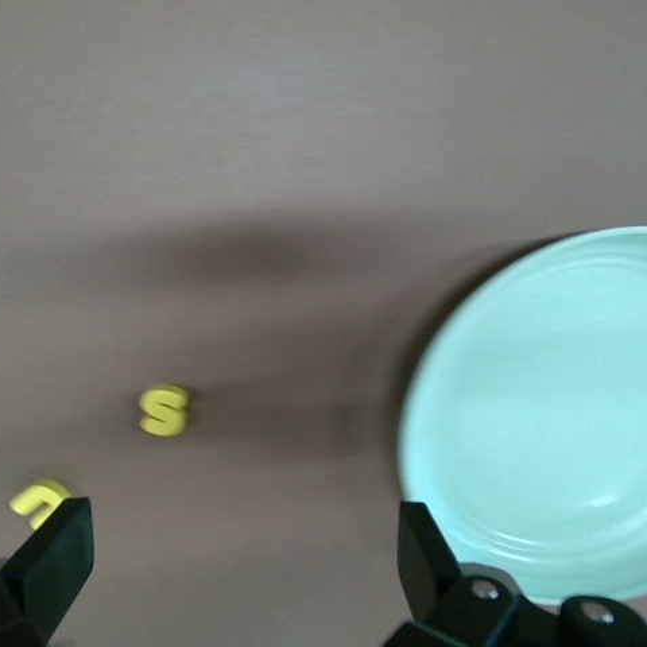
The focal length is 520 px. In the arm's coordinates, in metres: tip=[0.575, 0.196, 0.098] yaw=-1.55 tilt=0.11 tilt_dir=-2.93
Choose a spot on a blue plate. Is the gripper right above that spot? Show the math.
Blue plate: pixel (556, 438)
Spot straight below the gripper: (257, 395)
Offset right in the image ≈ 0.157 m
Offset up in the image ≈ -0.025 m
Image right, in the arm's axes = (cos(yaw), sin(yaw)) = (cos(-1.55), sin(-1.55)) = (0.021, -1.000)
Image up, in the arm's axes = (-sin(yaw), cos(yaw)) = (1.000, 0.021)
Move = offset right * image right + offset up * image up = 0.157 * (0.021, -1.000) + (-0.025) * (1.000, 0.021) = (-0.022, -0.158) m
Target = tip + move = (0.575, 0.196) + (-0.022, -0.158) = (0.553, 0.038) m
Length of the move = sqrt((-0.022)^2 + (-0.158)^2) = 0.160 m
Lined up (within 0.02 m)? 0.160 >= 0.02, so no
